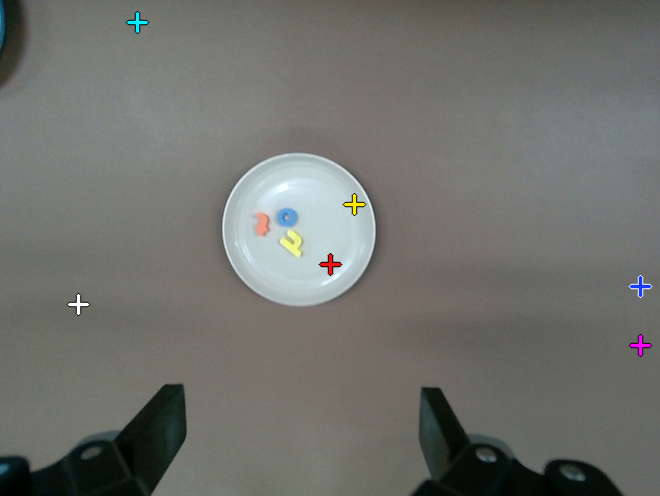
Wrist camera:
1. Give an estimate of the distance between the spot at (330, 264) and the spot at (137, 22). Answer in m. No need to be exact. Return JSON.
{"answer_m": 0.40}
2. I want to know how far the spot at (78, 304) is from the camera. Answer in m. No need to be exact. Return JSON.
{"answer_m": 0.57}
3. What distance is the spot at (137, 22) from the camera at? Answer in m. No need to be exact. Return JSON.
{"answer_m": 0.50}
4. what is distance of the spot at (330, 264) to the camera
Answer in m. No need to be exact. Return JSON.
{"answer_m": 0.54}
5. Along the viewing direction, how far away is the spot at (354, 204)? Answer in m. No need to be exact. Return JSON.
{"answer_m": 0.52}
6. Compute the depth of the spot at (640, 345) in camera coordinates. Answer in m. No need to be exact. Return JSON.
{"answer_m": 0.56}
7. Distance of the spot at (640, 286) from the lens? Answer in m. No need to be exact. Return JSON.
{"answer_m": 0.54}
